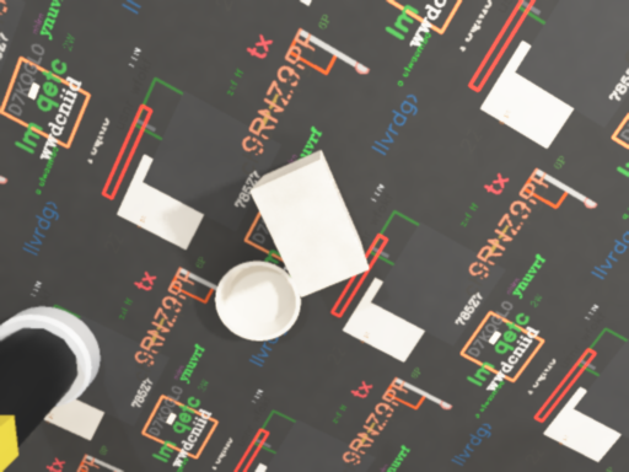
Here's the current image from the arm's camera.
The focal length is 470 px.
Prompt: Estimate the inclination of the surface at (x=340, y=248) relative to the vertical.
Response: around 90 degrees

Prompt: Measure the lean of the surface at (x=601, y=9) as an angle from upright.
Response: around 90 degrees

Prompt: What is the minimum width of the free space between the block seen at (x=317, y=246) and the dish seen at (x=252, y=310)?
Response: around 1.2 centimeters

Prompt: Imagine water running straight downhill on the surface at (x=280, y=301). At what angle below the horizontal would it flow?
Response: around 0 degrees

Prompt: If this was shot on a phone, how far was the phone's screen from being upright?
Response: around 75 degrees

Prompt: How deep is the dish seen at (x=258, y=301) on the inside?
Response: around 1.6 centimeters

